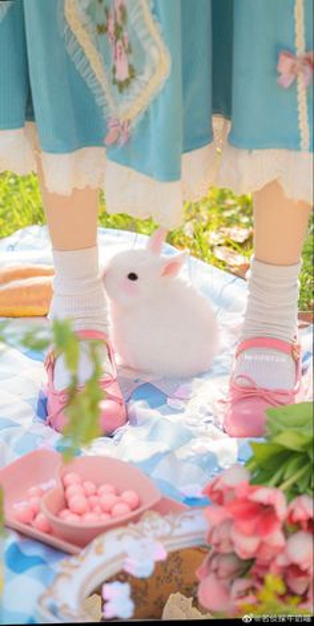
Determine whether the white ruffled sock at pixel column 79, row 307 is located at a distance greater than 0.89 meters from the camera.
Answer: yes
How far from the camera would you say the surface at column 17, row 104 is?
Answer: roughly 1.50 meters
Compute the depth of the pink bowl at pixel column 99, row 476 in camera coordinates.
Answer: roughly 1.39 meters
The surface at column 248, row 492 closer than the pink shoe at pixel column 107, row 384?
Answer: yes
